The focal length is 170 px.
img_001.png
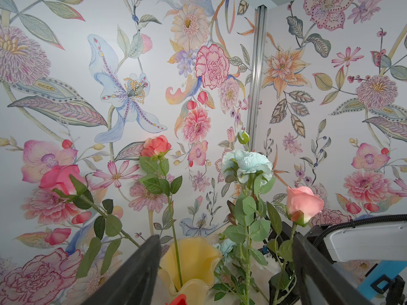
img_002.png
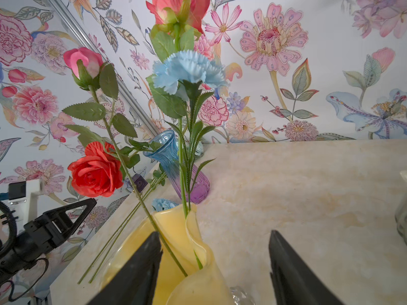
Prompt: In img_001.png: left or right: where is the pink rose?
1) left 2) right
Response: 2) right

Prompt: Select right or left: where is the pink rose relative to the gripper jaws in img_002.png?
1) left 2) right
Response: 1) left

